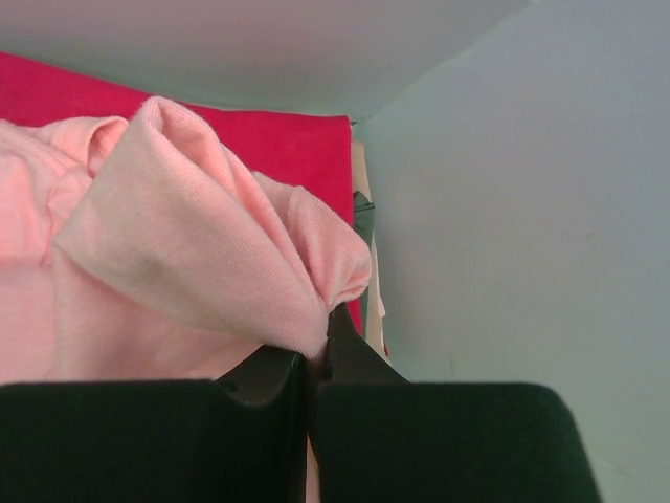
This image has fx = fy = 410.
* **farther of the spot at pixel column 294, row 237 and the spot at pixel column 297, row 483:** The spot at pixel column 294, row 237
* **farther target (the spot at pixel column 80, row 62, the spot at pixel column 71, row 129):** The spot at pixel column 80, row 62
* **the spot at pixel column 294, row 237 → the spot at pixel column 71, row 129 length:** 16.9 cm
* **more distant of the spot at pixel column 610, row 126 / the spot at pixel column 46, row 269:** The spot at pixel column 610, row 126
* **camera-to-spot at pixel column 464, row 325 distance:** 34.5 cm
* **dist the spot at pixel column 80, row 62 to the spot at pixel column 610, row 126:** 33.9 cm
